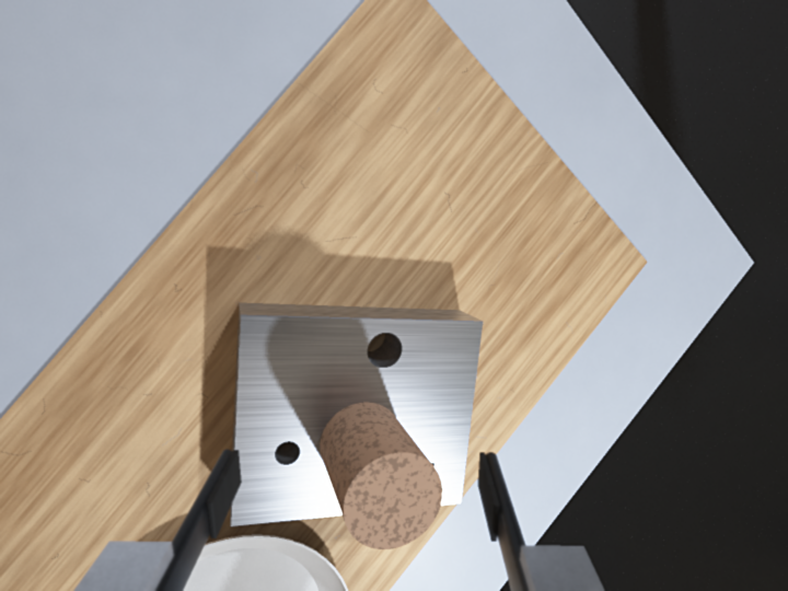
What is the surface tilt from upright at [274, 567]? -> Roughly 90 degrees.
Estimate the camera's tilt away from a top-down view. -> Roughly 21 degrees.
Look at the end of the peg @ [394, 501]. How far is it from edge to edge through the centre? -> Roughly 2 inches.
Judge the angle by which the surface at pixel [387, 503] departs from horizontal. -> Roughly 0 degrees.
